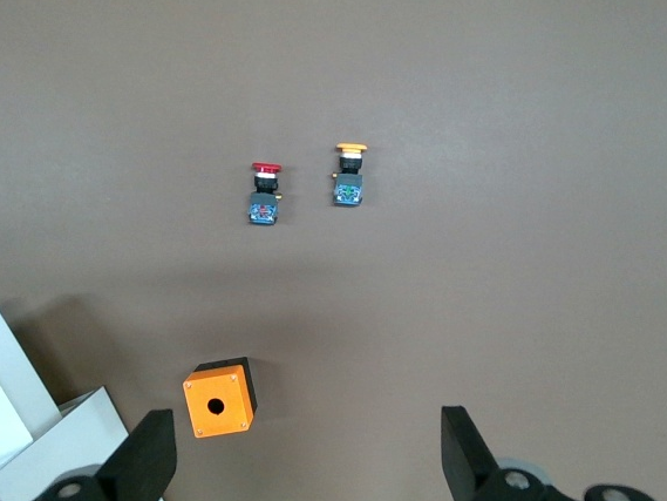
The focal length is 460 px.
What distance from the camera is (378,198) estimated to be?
1.987ft

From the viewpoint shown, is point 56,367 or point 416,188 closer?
point 416,188

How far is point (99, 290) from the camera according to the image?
0.63 metres

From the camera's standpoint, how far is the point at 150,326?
63.3 cm

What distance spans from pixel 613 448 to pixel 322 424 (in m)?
0.42

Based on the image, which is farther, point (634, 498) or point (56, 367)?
point (56, 367)

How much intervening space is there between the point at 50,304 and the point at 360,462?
492mm

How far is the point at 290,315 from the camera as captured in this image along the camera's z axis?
2.059ft

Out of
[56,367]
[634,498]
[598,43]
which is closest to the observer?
[634,498]

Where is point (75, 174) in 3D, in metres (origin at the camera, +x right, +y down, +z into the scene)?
(-0.348, -0.103, 0.611)

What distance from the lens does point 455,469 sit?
135 millimetres

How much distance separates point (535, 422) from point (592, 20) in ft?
1.79

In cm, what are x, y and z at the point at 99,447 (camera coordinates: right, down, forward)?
(-29.9, 25.2, 57.7)

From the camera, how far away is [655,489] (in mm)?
647

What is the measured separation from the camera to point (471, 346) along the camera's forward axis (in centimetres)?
62.7

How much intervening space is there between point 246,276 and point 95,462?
295 millimetres

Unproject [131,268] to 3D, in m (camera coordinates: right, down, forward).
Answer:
(-0.277, 0.024, 0.625)

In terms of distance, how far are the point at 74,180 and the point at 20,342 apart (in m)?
0.24

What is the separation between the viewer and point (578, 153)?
0.59 meters

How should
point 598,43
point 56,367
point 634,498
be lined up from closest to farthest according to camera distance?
point 634,498 < point 598,43 < point 56,367

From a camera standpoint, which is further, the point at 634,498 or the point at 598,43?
the point at 598,43

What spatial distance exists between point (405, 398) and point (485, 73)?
0.45 metres

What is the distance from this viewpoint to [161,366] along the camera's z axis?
640mm
